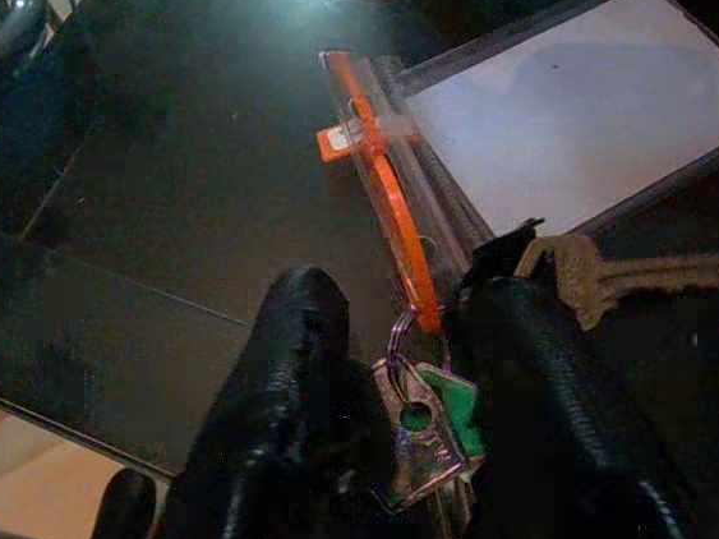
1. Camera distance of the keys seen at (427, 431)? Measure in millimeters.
It's roughly 94 mm from the lens.
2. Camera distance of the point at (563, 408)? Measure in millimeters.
It's roughly 66 mm from the lens.
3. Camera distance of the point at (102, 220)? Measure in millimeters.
It's roughly 133 mm from the lens.
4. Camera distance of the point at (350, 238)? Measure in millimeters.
It's roughly 125 mm from the lens.
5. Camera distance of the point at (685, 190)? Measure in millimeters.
It's roughly 120 mm from the lens.
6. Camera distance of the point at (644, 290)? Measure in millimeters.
It's roughly 113 mm from the lens.
